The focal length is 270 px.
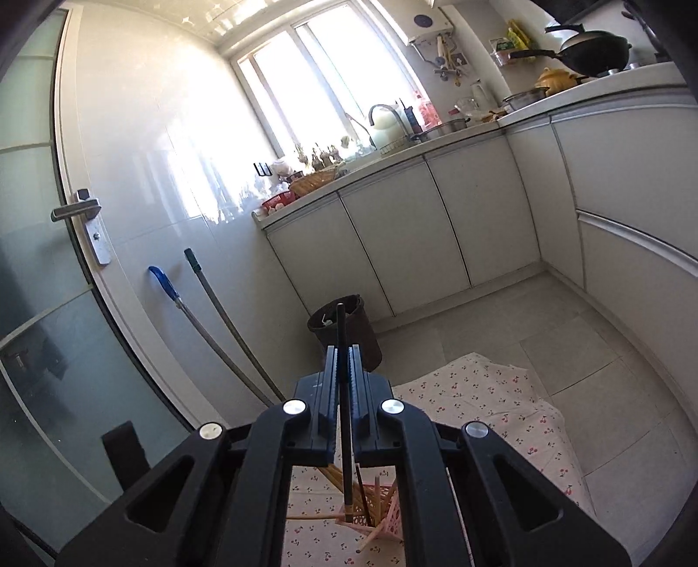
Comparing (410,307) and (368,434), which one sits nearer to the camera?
(368,434)

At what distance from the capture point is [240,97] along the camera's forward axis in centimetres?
144.7

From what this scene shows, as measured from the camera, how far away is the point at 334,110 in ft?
5.026

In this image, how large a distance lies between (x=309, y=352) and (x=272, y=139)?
148.1cm

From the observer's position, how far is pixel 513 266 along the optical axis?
3.627 feet

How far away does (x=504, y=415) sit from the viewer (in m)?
0.382

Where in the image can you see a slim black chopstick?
(345, 415)

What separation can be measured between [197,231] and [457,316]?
116.4 cm

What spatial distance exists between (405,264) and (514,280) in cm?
57.2

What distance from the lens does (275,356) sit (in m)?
0.991

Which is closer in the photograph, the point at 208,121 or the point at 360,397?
the point at 360,397

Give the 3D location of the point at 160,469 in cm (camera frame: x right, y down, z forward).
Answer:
(-5.0, 4.9, 4.7)

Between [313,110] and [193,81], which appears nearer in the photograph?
[193,81]

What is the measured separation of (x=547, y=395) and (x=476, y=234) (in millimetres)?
749

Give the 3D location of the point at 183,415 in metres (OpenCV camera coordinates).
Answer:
(-0.327, 0.260, 0.429)

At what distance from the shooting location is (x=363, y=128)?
149.4 centimetres

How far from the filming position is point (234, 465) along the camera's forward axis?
6.4cm

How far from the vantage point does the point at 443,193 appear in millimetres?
1035
